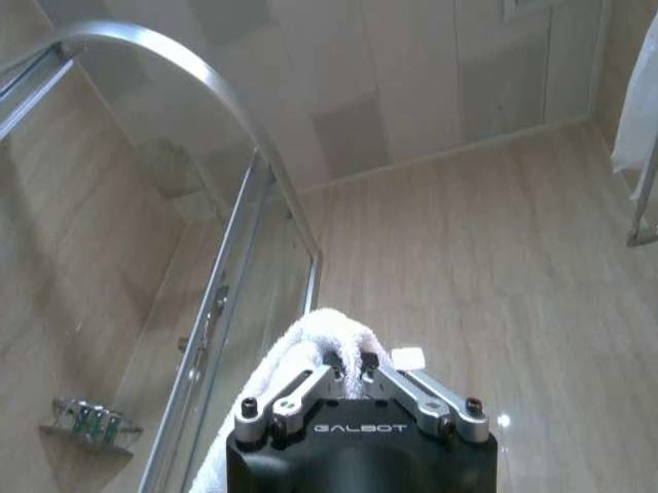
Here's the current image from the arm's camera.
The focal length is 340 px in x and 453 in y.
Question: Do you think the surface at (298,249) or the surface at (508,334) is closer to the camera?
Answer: surface at (508,334)

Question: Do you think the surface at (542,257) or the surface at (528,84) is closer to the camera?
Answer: surface at (542,257)

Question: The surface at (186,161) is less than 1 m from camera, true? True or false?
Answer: false

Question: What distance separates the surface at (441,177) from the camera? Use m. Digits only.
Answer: 1.42

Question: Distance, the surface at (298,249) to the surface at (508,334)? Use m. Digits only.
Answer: 0.75

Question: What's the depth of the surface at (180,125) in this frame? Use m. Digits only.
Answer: 1.53

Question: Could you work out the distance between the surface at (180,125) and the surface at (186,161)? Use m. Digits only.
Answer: 0.24

